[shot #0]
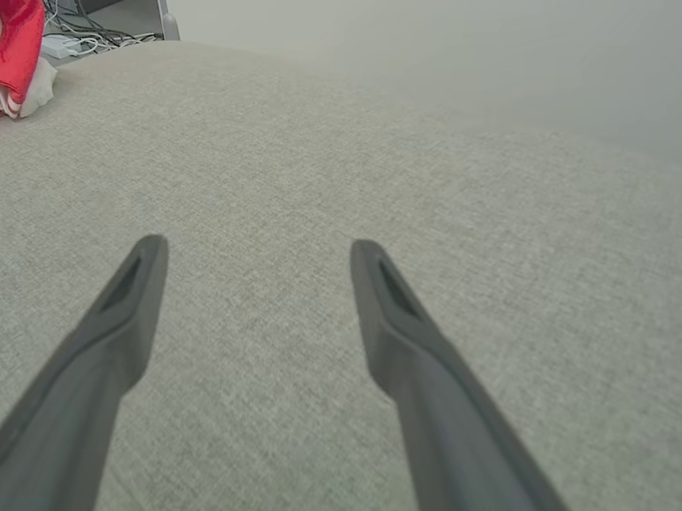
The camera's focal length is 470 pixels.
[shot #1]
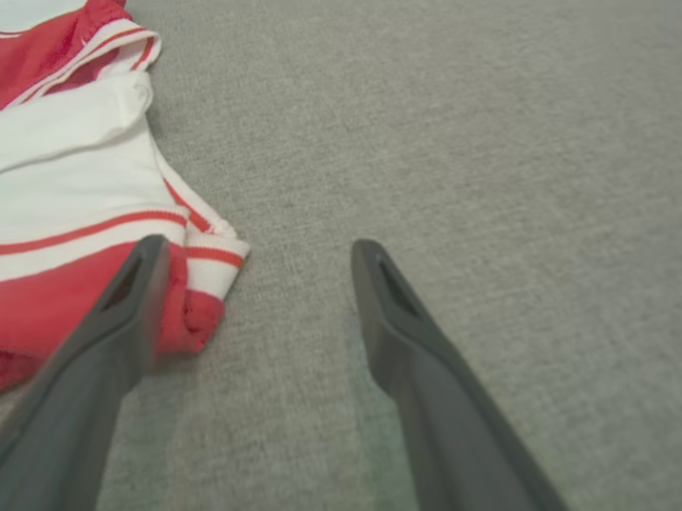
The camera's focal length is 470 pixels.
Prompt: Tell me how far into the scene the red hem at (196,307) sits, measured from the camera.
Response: 111 millimetres

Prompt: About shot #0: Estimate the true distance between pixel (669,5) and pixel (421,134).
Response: 343 millimetres

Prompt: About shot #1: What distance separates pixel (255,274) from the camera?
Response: 127 millimetres

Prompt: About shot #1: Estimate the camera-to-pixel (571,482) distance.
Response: 103 millimetres

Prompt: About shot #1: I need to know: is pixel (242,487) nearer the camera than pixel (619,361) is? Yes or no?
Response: Yes

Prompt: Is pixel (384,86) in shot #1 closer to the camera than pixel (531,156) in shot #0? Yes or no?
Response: Yes

